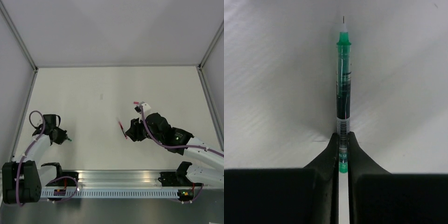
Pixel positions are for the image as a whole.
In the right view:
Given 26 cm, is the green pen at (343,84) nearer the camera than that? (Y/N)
Y
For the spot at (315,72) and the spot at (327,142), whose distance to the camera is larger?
The spot at (327,142)
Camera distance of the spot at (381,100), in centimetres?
14.7 cm
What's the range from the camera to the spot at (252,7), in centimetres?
9.4 cm
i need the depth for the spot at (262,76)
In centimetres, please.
11.2 cm
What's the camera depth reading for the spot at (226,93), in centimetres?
11.2 cm
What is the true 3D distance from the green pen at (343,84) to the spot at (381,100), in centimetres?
4.2 cm
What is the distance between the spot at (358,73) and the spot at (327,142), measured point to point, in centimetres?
6.3 cm
